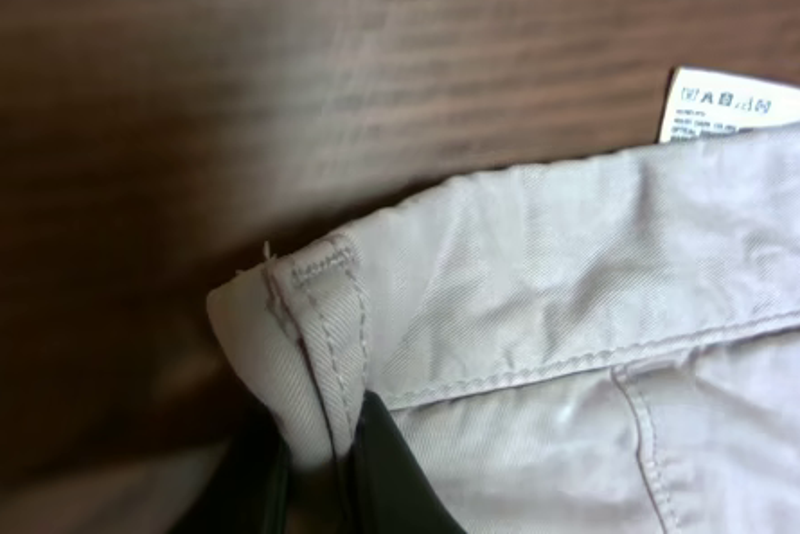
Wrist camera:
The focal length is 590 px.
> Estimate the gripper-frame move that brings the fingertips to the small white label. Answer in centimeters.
right: 7.9 cm, up: 4.1 cm, forward: 4.1 cm
